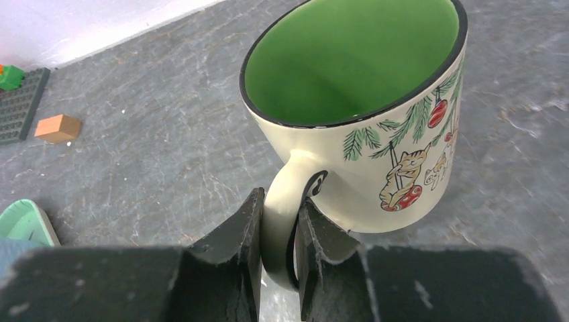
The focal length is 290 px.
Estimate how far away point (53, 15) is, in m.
0.411
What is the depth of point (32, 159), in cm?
41.0
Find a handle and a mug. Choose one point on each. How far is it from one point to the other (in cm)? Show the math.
Handle: pixel (299, 179), depth ≈ 11.6 cm
Mug: pixel (350, 76), depth ≈ 17.8 cm
Offset across the image ≈ 6.9 cm
Depth offset = 17.8 − 11.6 = 6.2 cm
Distance = √(offset across the image² + depth offset²) = √(6.9² + 6.2²) = 9.3 cm
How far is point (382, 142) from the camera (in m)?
0.110
